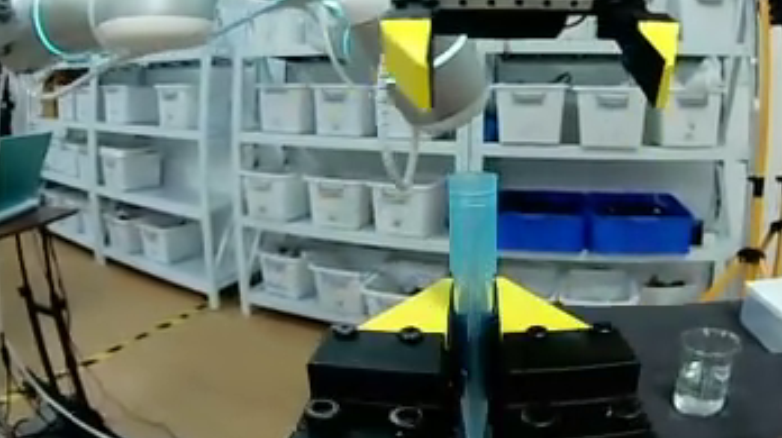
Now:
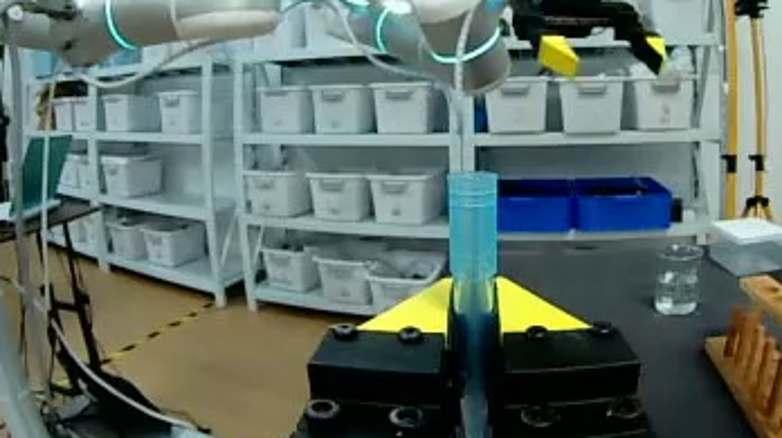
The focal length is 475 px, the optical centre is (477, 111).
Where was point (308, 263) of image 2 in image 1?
[305, 270]
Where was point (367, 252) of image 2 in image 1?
[367, 262]
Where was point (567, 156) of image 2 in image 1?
[582, 170]
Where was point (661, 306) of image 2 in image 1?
[681, 402]
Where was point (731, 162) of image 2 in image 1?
[758, 185]
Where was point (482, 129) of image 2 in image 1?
[491, 138]
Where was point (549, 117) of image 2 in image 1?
[565, 129]
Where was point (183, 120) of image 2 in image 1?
[181, 114]
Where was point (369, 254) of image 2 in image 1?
[369, 264]
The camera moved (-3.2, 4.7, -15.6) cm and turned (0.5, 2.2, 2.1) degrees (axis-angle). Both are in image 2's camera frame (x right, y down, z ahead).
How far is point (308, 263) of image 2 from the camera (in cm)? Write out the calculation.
Match in image 1: (305, 270)
Lens distortion: too large to triangulate
Depth ~ 225.3 cm
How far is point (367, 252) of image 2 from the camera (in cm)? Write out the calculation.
Match in image 1: (367, 262)
Lens distortion: too large to triangulate
Depth ~ 235.3 cm
